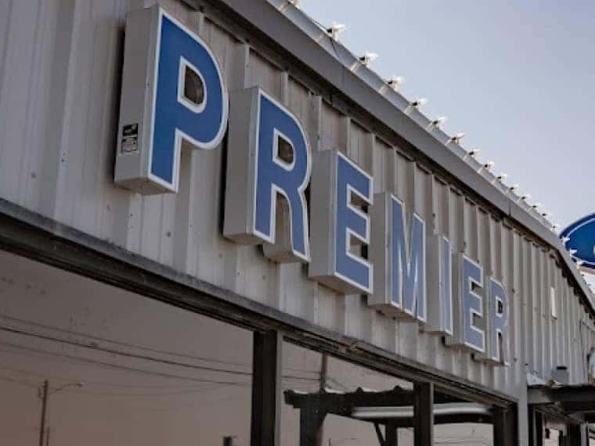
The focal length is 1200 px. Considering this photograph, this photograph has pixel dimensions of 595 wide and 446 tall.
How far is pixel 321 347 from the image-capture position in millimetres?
7166

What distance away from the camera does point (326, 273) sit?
6866 millimetres

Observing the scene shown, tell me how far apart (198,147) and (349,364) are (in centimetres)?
244

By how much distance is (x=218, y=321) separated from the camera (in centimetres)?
619

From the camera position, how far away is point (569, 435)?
12736 mm

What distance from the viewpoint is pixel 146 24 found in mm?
5445

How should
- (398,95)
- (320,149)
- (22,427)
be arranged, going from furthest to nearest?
(398,95) > (320,149) > (22,427)

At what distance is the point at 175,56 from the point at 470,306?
15.2 ft

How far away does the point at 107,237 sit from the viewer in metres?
5.20

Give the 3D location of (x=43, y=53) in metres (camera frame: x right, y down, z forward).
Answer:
(-1.01, -0.68, 4.95)

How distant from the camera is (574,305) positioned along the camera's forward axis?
14.1m

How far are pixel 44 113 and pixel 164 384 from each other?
1.45 meters

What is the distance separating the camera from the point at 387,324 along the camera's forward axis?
801 cm

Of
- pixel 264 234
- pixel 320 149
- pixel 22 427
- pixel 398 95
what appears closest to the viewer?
pixel 22 427

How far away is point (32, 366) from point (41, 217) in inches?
22.9

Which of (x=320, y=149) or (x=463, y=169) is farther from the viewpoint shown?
(x=463, y=169)

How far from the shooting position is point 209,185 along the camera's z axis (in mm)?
5972

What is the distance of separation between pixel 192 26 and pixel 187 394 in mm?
1799

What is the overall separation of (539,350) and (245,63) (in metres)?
6.37

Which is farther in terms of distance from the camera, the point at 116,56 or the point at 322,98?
the point at 322,98

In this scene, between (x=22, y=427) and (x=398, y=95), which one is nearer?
(x=22, y=427)

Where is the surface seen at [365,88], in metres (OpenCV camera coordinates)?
(0.45, -0.89, 7.97)

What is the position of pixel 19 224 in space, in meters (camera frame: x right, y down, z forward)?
(-1.05, 0.00, 4.68)
